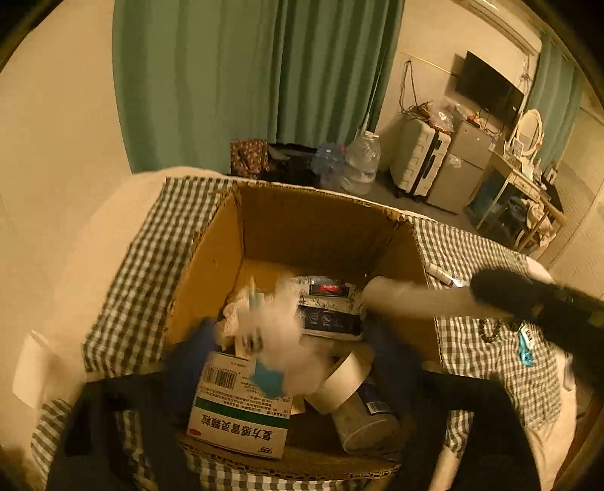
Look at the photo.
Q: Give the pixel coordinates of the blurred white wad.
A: (x=279, y=332)
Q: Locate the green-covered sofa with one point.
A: no green-covered sofa visible
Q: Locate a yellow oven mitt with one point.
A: not found
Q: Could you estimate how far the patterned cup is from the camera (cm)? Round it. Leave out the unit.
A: not in the image
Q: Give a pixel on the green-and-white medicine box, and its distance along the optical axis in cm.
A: (x=242, y=416), 14 cm
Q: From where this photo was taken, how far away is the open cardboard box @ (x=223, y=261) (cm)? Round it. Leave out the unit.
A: 27
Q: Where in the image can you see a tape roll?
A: (x=345, y=380)
